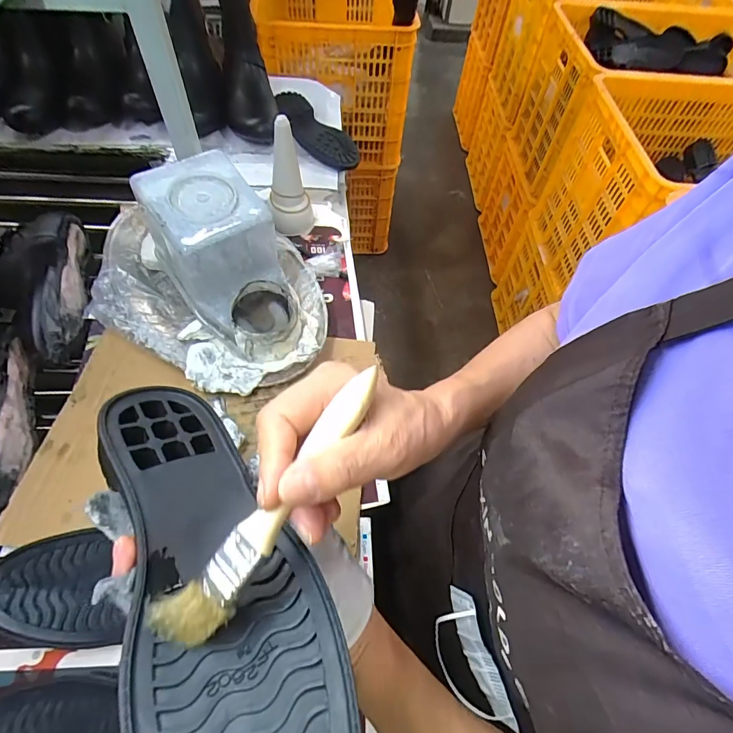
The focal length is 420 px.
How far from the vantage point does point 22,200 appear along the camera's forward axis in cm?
68.2

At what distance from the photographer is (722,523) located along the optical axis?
15.5 centimetres

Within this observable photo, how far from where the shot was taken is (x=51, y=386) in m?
0.719

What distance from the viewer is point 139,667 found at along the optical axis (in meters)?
0.166

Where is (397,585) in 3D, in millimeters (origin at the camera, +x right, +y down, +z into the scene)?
(30, 212, 403)

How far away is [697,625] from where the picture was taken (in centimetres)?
15.2

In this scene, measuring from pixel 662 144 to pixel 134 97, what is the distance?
4.071ft

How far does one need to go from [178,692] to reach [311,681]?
0.052 m

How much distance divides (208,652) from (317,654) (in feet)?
0.153

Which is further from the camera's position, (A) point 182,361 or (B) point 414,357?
(B) point 414,357

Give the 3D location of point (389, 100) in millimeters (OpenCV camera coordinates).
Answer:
(65, -761, 1193)

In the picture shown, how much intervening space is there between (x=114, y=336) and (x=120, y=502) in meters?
0.330

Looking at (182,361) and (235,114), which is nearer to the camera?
(182,361)

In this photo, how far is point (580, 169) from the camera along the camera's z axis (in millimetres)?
1013

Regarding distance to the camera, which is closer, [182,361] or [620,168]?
[182,361]

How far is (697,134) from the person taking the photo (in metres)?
1.087

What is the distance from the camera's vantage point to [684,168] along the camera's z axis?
1.131 metres

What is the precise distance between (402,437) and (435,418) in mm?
36

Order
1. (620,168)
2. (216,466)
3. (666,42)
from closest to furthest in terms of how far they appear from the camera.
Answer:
(216,466), (620,168), (666,42)

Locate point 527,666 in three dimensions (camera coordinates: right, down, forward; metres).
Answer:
(0.080, 0.149, 0.207)

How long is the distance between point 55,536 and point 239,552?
0.277 m

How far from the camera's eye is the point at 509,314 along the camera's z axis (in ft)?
4.707

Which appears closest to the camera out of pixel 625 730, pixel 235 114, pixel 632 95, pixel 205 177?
pixel 625 730
